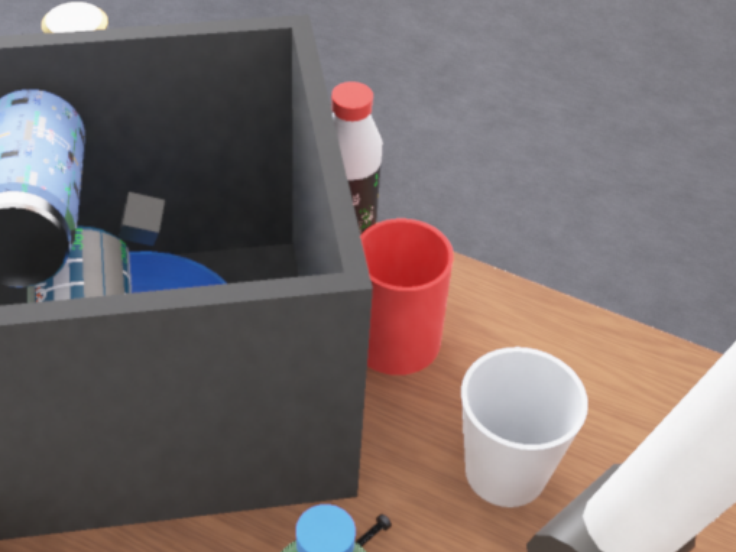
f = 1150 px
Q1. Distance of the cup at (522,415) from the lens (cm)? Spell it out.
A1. eighty-two centimetres

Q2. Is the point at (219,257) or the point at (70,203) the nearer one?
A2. the point at (70,203)

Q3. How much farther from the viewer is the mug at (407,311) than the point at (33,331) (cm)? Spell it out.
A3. twenty centimetres

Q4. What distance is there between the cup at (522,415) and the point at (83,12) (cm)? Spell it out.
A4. forty-nine centimetres

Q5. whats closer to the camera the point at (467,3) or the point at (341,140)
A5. the point at (341,140)

